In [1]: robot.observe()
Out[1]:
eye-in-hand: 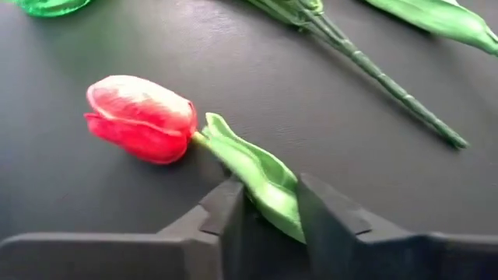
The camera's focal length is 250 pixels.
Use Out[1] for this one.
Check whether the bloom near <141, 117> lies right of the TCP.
No.

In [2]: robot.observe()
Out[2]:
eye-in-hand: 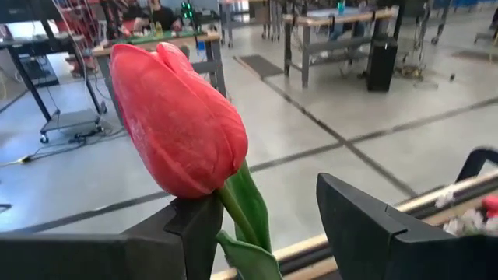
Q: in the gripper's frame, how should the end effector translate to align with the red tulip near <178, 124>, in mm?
Left: 32mm; up: 34mm.

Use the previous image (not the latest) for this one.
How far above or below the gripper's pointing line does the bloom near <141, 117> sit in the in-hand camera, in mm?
Up: 31mm.

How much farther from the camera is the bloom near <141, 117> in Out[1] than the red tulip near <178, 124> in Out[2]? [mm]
21mm.

